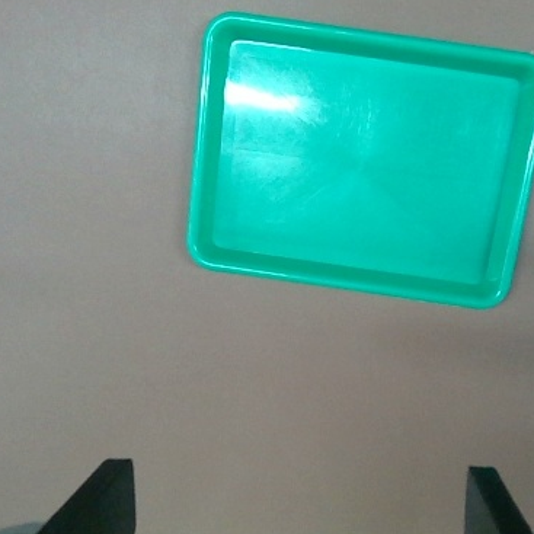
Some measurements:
<question>Is the green tray small enough across to fit a 10 cm opening? Yes or no?</question>
<answer>No</answer>
<question>What distance is the green tray from the camera at? I need it in cm. Answer in a sentence.</question>
<answer>It's 57.9 cm away.</answer>
